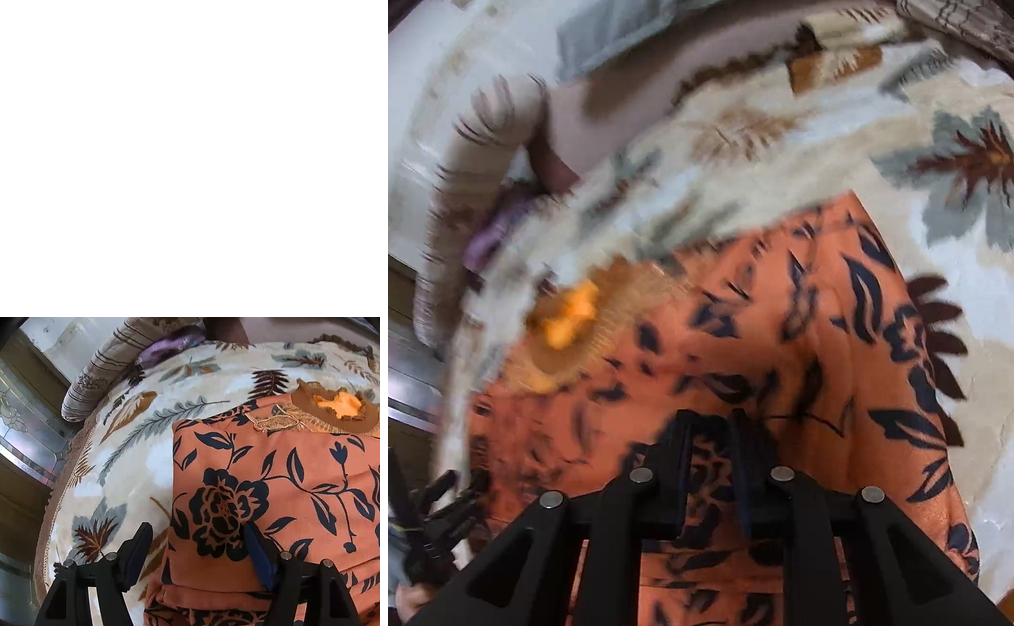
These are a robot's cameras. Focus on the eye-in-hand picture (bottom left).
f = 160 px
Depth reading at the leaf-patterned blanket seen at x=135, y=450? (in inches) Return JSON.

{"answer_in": 9.4}

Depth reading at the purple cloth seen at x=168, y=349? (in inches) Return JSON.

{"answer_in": 13.5}

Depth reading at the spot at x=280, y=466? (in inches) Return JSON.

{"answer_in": 4.6}

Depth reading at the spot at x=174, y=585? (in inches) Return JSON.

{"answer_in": 3.6}

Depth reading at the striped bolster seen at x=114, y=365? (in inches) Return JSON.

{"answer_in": 13.8}

